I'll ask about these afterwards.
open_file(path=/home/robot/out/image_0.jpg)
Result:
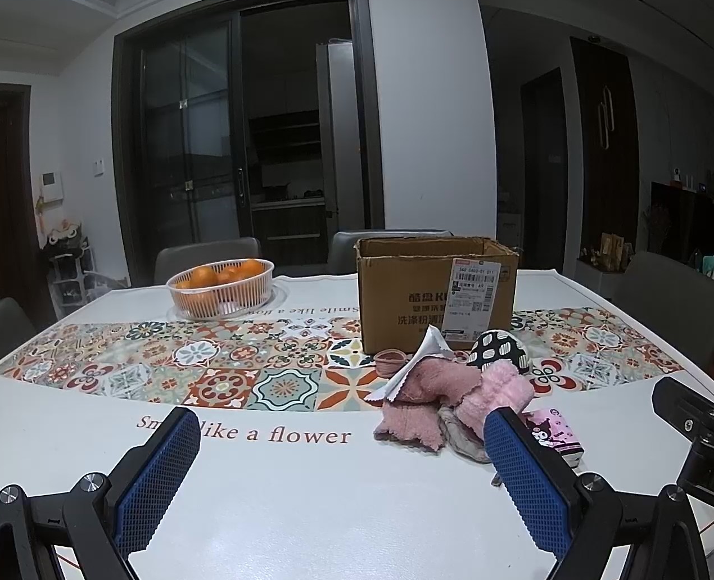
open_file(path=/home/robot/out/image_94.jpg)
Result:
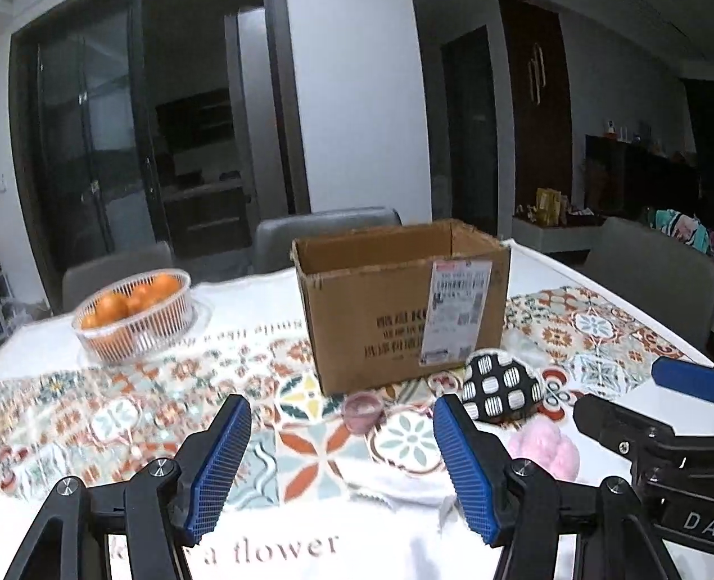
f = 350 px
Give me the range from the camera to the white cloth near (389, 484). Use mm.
262
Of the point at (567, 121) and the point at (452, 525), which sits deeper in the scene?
point at (567, 121)
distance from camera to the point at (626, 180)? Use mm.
2440
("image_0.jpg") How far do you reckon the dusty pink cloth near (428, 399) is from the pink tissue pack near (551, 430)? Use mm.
143
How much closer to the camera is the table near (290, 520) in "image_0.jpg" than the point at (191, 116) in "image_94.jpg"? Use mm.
2673
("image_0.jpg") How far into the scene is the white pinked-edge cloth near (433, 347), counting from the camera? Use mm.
373
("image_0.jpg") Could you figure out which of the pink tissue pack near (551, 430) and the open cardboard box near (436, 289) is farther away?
open cardboard box
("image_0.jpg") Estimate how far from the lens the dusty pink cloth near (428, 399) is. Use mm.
368
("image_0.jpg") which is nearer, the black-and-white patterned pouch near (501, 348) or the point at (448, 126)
black-and-white patterned pouch near (501, 348)
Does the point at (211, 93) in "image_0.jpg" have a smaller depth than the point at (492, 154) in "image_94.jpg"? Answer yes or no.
Yes.
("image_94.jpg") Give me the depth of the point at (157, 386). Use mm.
414
